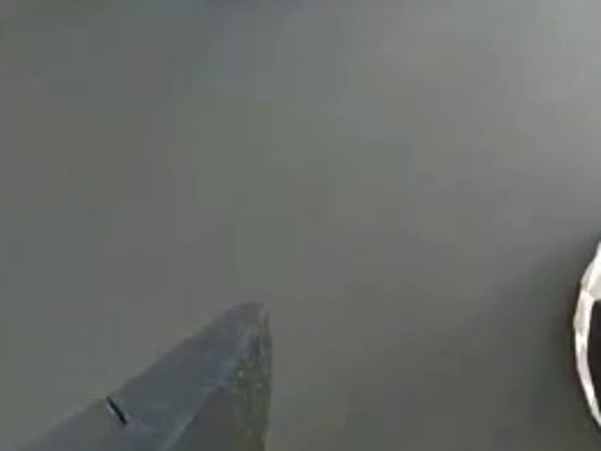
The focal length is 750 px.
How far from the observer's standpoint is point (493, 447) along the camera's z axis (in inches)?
10.30

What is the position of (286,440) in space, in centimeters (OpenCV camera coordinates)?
(-0.4, 7.4, 26.0)

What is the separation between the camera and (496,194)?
291 mm

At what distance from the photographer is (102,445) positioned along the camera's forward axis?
0.069 metres

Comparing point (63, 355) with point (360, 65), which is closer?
point (63, 355)

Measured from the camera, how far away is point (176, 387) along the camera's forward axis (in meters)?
0.080

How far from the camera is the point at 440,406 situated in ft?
0.870

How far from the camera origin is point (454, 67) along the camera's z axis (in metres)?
0.307

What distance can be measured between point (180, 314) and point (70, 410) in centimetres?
4.8

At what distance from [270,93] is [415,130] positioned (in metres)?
0.059

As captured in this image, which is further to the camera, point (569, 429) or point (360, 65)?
point (360, 65)

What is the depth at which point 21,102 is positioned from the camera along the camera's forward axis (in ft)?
0.960

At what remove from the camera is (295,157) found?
0.292 m

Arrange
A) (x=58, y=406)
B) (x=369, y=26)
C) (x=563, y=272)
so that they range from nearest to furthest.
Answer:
(x=58, y=406), (x=563, y=272), (x=369, y=26)

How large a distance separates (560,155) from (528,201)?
0.084ft

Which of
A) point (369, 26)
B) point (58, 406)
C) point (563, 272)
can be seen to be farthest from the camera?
point (369, 26)

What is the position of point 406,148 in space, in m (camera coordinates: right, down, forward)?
(0.043, -0.031, 0.295)

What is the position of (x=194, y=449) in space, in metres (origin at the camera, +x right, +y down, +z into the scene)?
(-0.010, 0.022, 0.074)

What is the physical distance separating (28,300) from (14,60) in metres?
0.094

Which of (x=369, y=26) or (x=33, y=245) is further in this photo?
(x=369, y=26)

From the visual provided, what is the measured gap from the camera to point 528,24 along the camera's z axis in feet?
1.036

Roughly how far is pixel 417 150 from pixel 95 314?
13.4cm
